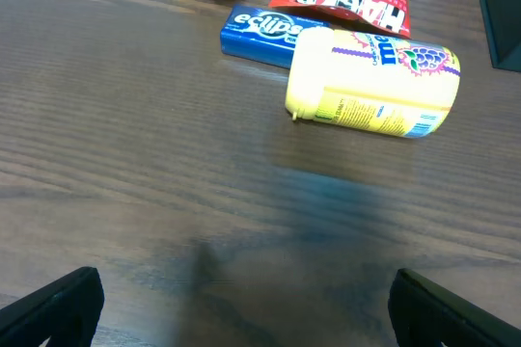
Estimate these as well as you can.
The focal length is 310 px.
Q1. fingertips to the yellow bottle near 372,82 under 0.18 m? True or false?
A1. true

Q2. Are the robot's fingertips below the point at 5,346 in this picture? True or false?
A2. false

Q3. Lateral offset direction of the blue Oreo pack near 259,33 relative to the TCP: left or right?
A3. right

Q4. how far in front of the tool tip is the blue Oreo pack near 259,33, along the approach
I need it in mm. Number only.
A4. 181

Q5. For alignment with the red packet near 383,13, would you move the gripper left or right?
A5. right

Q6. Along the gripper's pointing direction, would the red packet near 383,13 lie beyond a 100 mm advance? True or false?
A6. true

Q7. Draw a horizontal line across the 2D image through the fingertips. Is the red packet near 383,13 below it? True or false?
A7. false

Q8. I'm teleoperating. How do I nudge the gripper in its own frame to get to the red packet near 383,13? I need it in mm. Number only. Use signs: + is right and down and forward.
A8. [110, -78, 206]

